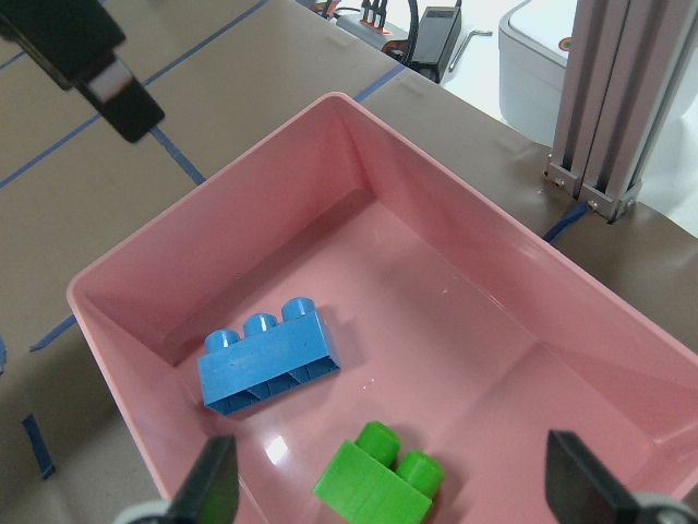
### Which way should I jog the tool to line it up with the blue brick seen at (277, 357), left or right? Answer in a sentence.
To bring the tool in line with the blue brick seen at (277, 357), nudge it left.

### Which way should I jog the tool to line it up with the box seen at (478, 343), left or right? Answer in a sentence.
To bring the tool in line with the box seen at (478, 343), nudge it right.

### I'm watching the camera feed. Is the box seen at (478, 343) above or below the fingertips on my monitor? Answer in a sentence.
The box seen at (478, 343) appears above the fingertips in the photo.

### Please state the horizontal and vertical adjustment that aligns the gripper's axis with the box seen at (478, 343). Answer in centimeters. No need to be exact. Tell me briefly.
The gripper should go 8 cm right and 2 cm down.

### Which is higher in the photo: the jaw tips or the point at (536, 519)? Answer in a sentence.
The jaw tips are higher in the photo.

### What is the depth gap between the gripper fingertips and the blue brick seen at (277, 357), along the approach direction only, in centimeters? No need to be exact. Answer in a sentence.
For the fingertips to be even with the blue brick seen at (277, 357), the arm must advance 20 cm.

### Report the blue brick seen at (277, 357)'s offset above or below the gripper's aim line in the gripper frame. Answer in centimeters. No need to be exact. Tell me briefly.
The gripper should go 3 cm down.

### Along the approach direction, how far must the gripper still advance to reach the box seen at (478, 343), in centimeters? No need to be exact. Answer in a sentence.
To be level with the box seen at (478, 343), the gripper must still advance 20 cm.

